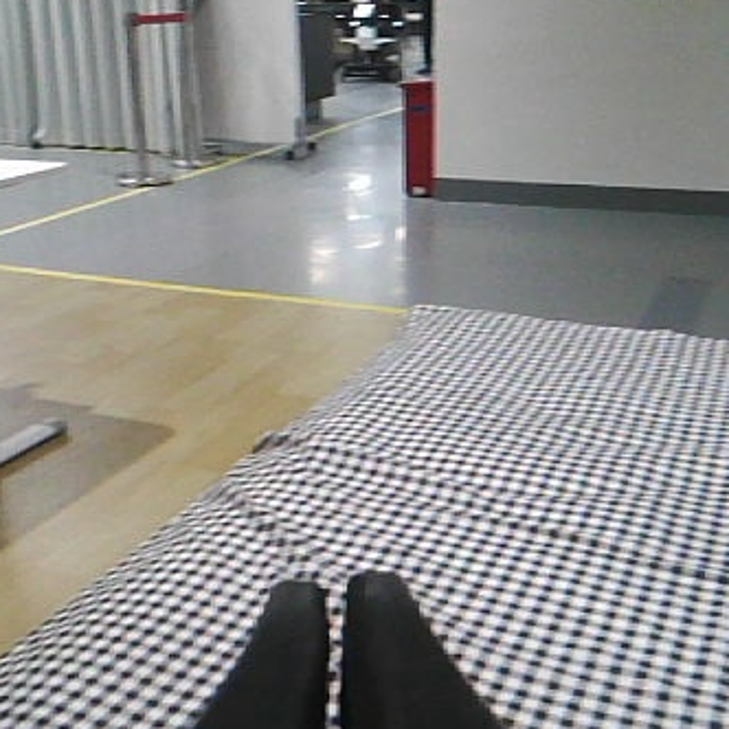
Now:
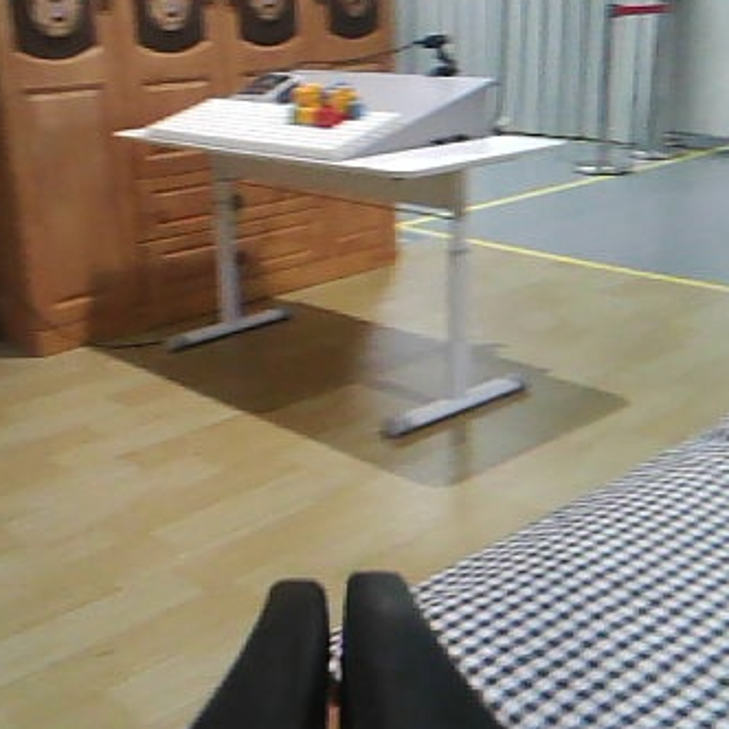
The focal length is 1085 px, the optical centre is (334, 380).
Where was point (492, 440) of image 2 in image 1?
[28, 499]
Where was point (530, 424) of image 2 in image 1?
[70, 473]
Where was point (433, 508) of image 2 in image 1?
out of view
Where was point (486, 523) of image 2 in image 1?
[18, 604]
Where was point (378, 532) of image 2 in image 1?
out of view
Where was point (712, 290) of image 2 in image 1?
[254, 300]
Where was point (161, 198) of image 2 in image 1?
out of view
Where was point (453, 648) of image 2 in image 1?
out of view
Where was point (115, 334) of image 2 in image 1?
out of view
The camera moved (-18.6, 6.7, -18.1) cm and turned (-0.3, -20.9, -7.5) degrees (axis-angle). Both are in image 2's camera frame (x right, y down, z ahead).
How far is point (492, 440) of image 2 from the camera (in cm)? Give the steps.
Same point in image 1: (28, 499)
Lens distortion: small
Corrected for the turn = (28, 499) rotated by (0.3, 20.9, 7.5) degrees = (419, 475)
Shift in x = 419 - 492 = -73 px
Pixels from centre = 419 - 334 = 85 px
Depth = (focal length * move right - pixels from centre * move ahead) / shift = (1085 * (-18.6) - 85 * (-18.1)) / (-73) = (-20181 - (-1538.5)) / (-73) = -18642.5 / (-73) = 255.4 cm
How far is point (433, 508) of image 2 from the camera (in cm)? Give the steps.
Same point in image 1: out of view, so can't triangulate
Depth ~ 228.8 cm
